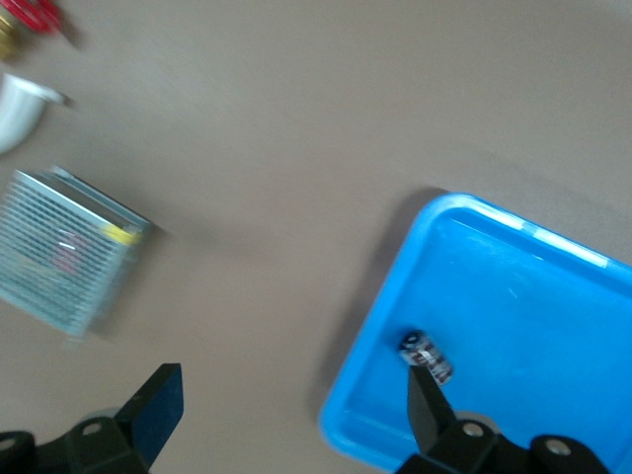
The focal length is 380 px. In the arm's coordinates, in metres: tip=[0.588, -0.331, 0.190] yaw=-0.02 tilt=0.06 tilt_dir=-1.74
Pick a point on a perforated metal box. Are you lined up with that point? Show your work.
Perforated metal box: at (71, 241)
Spot straight below the gripper: (310, 276)
Offset right in the picture ≈ -0.200 m
Offset up in the picture ≈ 0.042 m
Picture right, in the arm's axes = (cos(yaw), sin(yaw)) = (cos(-0.02), sin(-0.02)) = (1.000, -0.020)
Picture up, in the arm's axes = (-sin(yaw), cos(yaw)) = (0.020, 1.000)
Move = offset right × picture right + offset up × picture up = -0.200 × (1.000, -0.020) + 0.042 × (0.020, 1.000) = (-0.199, 0.046) m
New position = tip + move = (0.588, -0.331) + (-0.199, 0.046) = (0.389, -0.285) m
Length of the move = √((-0.199)² + 0.046²) = 0.204 m
Lined up (within 0.02 m)? 0.204 ≥ 0.02, so no
